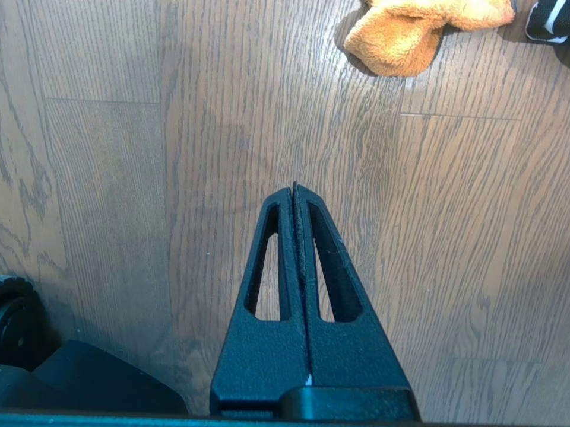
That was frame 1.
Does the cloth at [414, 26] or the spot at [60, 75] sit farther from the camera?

The spot at [60, 75].

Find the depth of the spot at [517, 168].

Approx. 42.5 cm.

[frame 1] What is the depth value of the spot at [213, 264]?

Approx. 45.7 cm.

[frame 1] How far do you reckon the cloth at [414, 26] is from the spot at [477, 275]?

Approx. 30.3 cm.

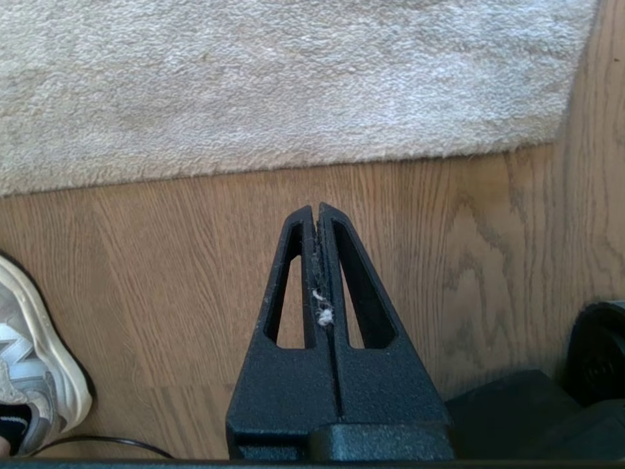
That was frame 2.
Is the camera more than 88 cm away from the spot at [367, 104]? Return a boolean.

False

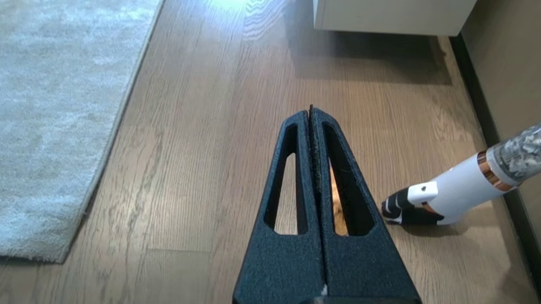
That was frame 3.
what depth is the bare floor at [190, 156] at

Approx. 82.4 cm.

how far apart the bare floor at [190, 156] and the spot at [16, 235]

Approx. 36.1 cm.

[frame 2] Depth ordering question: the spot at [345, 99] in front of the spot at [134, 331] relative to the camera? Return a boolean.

True

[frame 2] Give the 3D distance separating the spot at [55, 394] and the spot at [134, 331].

Approx. 12.1 cm.

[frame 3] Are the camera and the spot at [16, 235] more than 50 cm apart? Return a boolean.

True

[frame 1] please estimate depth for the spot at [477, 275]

Approx. 47.0 cm.

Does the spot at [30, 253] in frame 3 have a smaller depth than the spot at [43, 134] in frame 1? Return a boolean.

False

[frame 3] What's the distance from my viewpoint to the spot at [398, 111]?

Approx. 90.6 cm.

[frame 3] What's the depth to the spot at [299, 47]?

Approx. 102.1 cm.

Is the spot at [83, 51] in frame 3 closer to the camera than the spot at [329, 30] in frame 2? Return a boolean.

False

